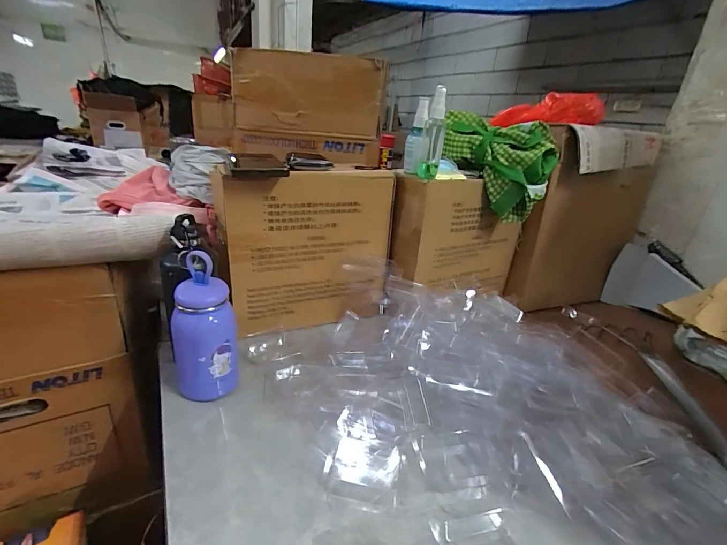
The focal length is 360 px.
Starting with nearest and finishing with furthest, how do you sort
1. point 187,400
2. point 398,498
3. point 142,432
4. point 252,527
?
point 252,527, point 398,498, point 187,400, point 142,432

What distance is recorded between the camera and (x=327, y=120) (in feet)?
2.55

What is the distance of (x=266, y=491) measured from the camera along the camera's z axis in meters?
0.37

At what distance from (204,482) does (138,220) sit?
33.3cm

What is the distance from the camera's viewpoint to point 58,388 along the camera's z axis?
21.12 inches

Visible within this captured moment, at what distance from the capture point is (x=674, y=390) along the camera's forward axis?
1.773 ft

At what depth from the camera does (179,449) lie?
1.339 ft

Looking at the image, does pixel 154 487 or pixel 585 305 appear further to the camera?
pixel 585 305

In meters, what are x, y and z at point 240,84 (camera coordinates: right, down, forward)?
(-0.265, -0.404, 0.774)

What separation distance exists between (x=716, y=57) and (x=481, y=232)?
0.60 m

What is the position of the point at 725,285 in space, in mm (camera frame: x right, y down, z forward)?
(402, 15, 399)

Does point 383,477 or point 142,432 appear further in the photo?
point 142,432

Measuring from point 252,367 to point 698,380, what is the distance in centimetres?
76.6

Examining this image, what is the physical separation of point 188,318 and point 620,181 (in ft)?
2.83

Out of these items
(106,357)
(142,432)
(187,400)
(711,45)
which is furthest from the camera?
(711,45)

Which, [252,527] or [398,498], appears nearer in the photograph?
[252,527]

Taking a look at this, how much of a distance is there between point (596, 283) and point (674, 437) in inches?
19.08

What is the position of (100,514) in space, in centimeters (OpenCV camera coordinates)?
(-46.8, 43.1, 64.1)

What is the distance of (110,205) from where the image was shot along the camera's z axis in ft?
2.02

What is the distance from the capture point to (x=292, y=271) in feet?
1.99

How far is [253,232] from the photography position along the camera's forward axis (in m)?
0.55

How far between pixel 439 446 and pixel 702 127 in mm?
871

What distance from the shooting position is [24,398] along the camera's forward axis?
52.1cm
